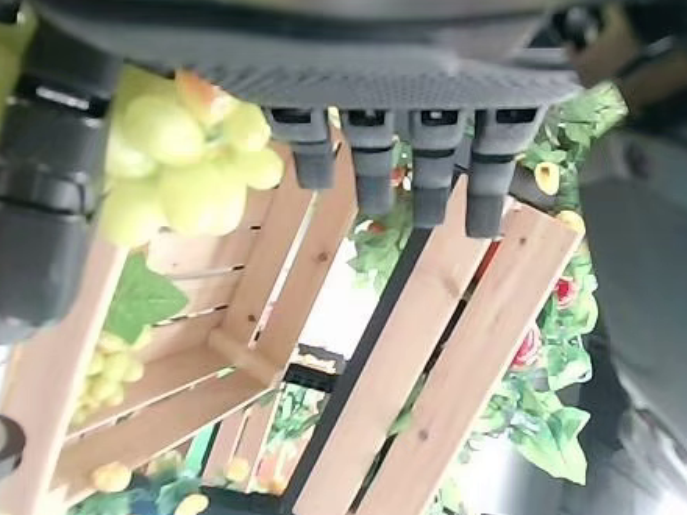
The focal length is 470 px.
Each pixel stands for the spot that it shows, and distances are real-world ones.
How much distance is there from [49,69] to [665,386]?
0.547 feet

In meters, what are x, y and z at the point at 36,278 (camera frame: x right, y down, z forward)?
(-0.094, 0.006, 0.158)

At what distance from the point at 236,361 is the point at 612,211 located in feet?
2.360

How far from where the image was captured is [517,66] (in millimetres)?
68

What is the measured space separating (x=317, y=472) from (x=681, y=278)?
0.555 metres

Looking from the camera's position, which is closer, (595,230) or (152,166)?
(595,230)

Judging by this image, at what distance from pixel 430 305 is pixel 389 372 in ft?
0.288

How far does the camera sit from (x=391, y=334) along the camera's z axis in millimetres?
518

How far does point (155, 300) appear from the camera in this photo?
442mm

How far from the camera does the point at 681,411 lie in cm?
7.2

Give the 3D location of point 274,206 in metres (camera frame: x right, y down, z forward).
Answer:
(-0.102, -0.077, 0.723)

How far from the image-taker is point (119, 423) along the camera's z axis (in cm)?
56.0

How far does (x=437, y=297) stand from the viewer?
0.491 meters

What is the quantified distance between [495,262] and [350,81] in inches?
16.57

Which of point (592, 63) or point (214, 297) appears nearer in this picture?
point (592, 63)

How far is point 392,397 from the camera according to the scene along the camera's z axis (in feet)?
1.675

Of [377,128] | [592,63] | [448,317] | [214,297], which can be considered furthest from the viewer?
[214,297]

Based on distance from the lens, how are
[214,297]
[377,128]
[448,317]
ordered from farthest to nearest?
[214,297] > [448,317] > [377,128]

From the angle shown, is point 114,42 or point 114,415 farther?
point 114,415

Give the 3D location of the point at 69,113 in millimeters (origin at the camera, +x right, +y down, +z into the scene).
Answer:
(-77, -41, 143)

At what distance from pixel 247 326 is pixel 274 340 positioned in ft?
0.214

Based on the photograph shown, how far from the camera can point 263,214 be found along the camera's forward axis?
2.402 feet

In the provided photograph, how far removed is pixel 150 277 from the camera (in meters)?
0.445
